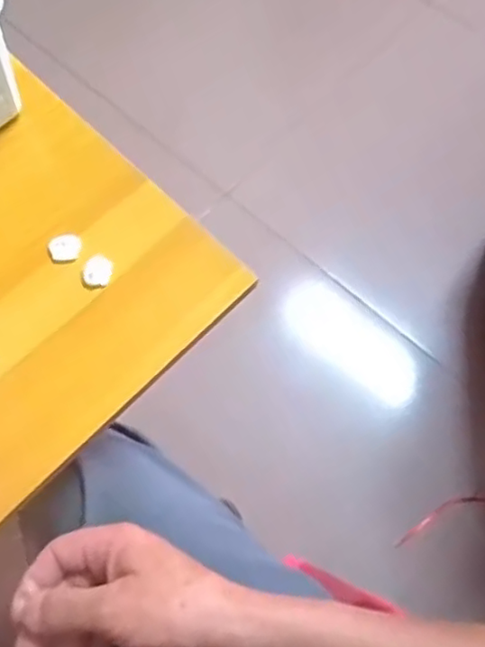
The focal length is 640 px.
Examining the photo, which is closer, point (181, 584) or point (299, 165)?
point (181, 584)

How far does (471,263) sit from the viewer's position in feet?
3.604

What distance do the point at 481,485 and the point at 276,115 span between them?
2.450 ft

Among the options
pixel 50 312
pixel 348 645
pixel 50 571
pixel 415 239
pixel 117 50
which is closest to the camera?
pixel 348 645

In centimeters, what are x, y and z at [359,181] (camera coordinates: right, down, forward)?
(21.1, -25.6, 114.7)

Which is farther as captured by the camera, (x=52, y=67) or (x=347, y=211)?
(x=347, y=211)

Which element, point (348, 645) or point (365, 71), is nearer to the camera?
point (348, 645)

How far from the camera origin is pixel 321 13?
1063 millimetres

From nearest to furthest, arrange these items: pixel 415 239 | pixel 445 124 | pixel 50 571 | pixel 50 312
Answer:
1. pixel 50 571
2. pixel 50 312
3. pixel 445 124
4. pixel 415 239

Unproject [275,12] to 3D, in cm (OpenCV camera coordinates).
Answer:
(5.8, -54.6, 111.1)

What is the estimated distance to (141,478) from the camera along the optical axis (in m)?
0.540

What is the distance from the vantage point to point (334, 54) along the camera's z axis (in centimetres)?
107.9

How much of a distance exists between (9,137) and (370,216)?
2.570 ft

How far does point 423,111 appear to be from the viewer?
40.42 inches

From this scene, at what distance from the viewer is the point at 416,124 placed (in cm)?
104.1

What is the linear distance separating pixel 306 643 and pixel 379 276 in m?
0.930

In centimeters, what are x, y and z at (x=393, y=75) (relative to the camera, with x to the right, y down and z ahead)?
(24.5, -40.3, 103.0)

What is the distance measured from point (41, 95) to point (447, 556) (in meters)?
0.786

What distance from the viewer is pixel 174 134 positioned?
4.245 ft

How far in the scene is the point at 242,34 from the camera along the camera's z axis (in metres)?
1.161

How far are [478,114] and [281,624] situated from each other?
872 mm

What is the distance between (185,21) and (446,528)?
1003mm

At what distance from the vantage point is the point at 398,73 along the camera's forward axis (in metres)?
1.019
